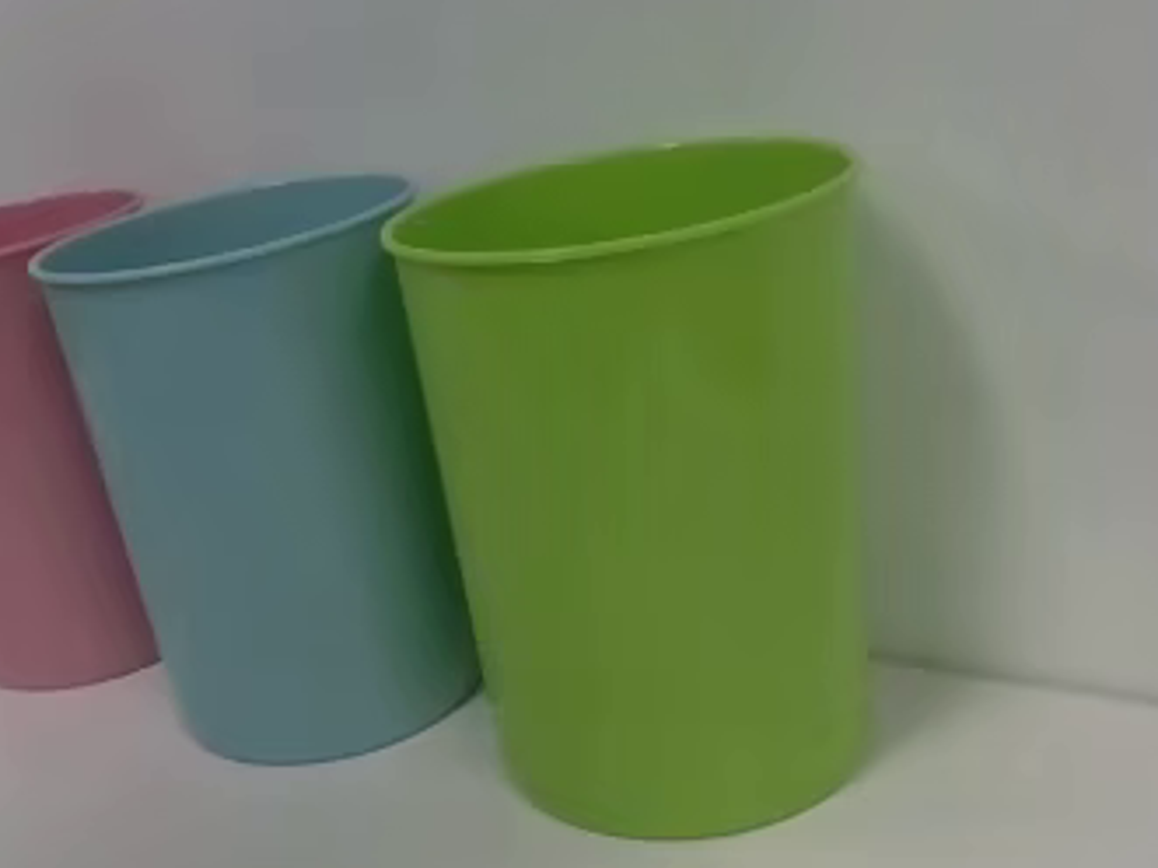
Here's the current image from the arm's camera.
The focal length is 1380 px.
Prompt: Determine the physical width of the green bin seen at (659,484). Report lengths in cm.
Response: 14.0 cm

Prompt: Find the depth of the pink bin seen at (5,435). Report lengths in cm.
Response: 64.1 cm

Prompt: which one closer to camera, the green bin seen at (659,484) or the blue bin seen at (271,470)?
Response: The green bin

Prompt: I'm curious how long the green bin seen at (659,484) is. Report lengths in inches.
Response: 10.5 in

